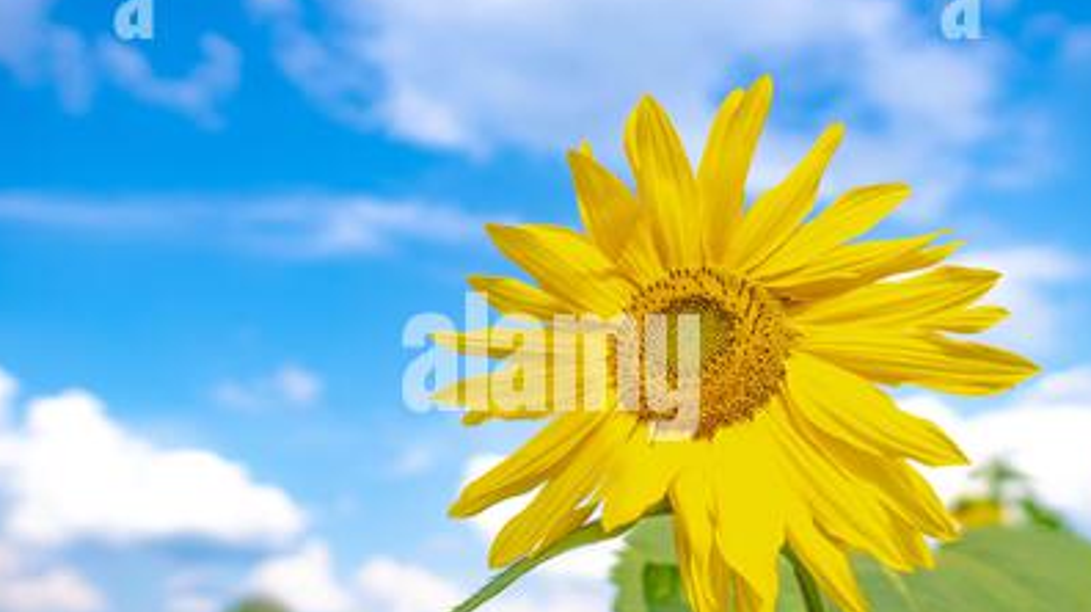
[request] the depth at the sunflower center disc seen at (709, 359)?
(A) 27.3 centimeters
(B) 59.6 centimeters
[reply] B
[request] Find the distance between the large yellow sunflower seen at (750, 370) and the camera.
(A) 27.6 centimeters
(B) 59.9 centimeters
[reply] B
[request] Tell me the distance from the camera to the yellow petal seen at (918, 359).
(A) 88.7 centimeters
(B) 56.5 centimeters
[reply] B
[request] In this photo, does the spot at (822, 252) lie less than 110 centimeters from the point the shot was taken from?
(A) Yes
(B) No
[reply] A
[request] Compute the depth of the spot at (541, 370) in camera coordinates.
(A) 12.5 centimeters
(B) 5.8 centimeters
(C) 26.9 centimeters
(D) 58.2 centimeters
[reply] D
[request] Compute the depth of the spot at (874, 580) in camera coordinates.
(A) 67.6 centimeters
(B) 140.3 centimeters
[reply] A
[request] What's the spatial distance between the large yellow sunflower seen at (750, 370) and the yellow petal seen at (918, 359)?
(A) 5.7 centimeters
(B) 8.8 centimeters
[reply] A
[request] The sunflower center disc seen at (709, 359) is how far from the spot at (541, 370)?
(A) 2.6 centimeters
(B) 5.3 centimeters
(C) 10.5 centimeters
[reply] B
